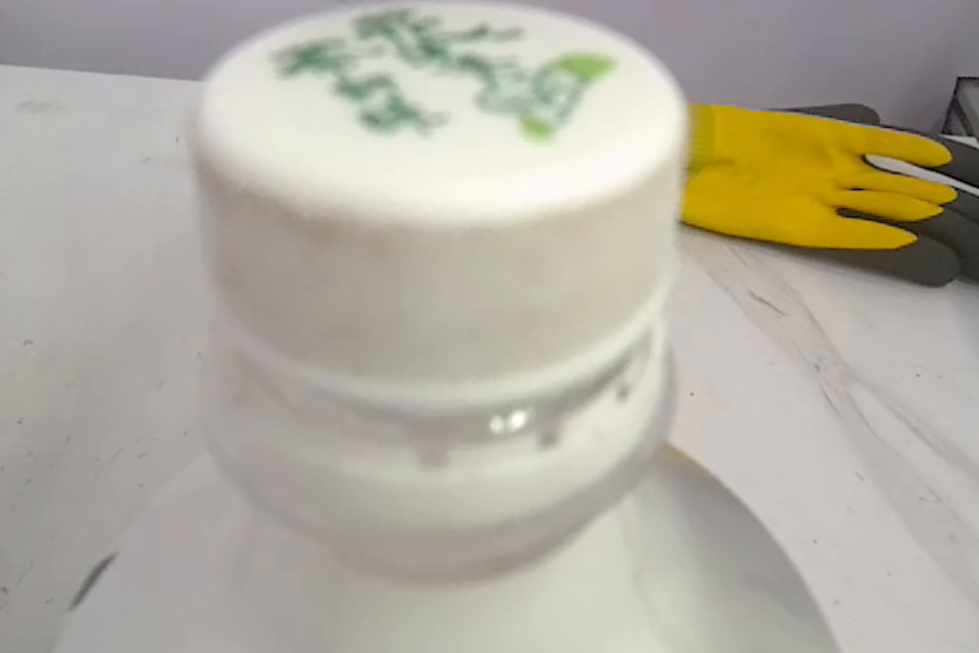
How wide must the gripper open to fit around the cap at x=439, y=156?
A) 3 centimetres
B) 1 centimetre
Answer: A
